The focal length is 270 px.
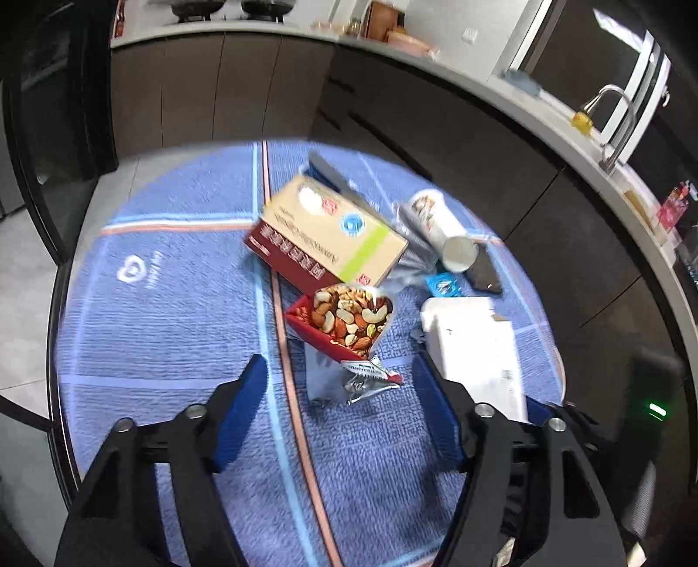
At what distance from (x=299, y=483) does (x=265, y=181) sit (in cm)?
32.5

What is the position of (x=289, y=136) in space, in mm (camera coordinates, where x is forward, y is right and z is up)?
(1459, -338, 985)

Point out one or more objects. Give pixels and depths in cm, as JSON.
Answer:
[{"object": "nut packet", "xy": [345, 323], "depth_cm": 17.4}]

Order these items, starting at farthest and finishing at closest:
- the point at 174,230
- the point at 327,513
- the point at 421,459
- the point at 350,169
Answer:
the point at 350,169
the point at 174,230
the point at 421,459
the point at 327,513

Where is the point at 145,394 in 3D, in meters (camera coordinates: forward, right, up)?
(0.143, -0.141, -0.072)

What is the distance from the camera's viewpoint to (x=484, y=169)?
64.9 centimetres

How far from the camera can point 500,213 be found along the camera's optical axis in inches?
25.62

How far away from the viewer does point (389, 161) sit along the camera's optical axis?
3.267 feet

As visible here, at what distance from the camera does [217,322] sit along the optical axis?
7.61 inches

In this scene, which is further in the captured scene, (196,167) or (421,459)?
(196,167)

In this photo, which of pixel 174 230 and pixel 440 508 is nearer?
pixel 440 508

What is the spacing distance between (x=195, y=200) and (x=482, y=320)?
0.314m

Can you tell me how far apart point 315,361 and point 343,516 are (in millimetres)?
115

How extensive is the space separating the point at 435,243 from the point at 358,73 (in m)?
1.229

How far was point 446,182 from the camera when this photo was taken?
0.790 metres

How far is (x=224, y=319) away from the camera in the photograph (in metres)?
0.197

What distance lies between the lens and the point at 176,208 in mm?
248

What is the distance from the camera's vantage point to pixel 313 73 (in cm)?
113.6
